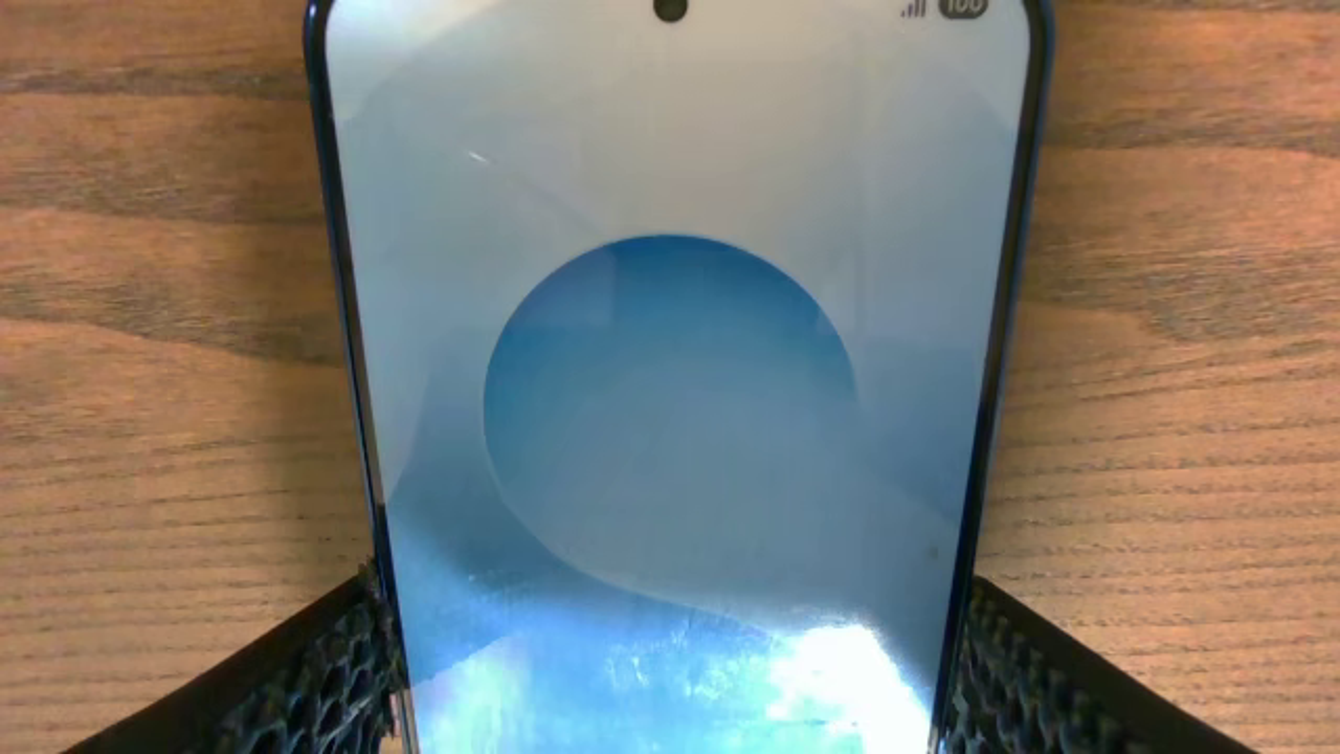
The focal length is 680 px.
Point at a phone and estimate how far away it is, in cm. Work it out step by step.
Position in the image: (677, 197)
Edge pixels: (352, 377), (999, 377)
Apparent size = 999 - 352 = 647 px
Physical size ≈ 7.5 cm
Distance = focal length * physical size / apparent size = 680 * 7.5 / 647 = 7.9 cm
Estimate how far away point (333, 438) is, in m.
0.09
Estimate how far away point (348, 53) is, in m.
0.07
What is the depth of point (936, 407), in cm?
7.9
